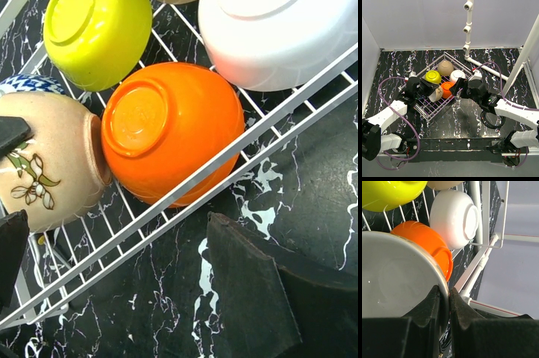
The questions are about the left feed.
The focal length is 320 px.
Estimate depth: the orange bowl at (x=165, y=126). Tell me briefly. Looking through the camera, the orange bowl at (x=165, y=126) is about 21.4 centimeters away.
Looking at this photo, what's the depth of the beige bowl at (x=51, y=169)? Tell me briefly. Measured from the camera, the beige bowl at (x=51, y=169) is 20.8 centimeters away.
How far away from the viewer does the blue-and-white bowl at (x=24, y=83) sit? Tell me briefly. The distance from the camera to the blue-and-white bowl at (x=24, y=83) is 31.1 centimeters.
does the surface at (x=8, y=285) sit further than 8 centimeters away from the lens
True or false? true
